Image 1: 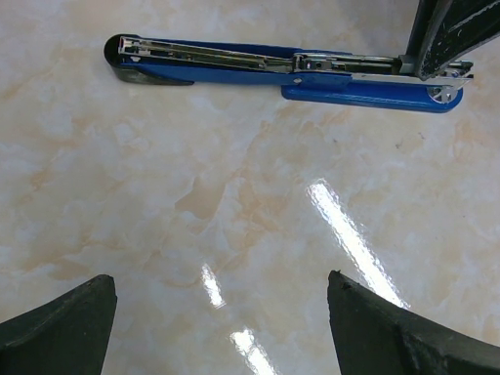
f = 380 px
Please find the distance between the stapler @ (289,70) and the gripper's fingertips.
20.7 cm.
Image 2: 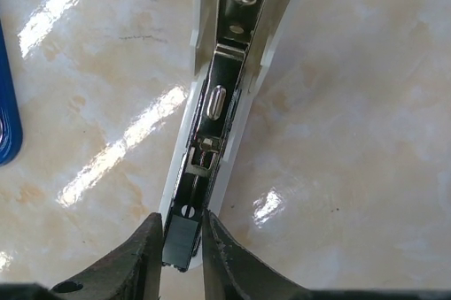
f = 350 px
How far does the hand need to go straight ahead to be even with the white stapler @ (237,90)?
3.2 cm.
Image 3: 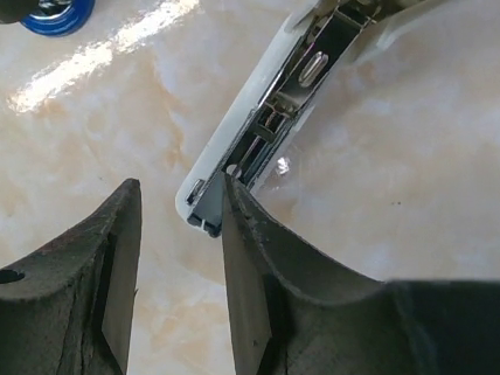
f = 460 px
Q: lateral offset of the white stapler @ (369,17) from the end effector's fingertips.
Right: 5.7 cm.
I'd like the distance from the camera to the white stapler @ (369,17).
13.8 cm.
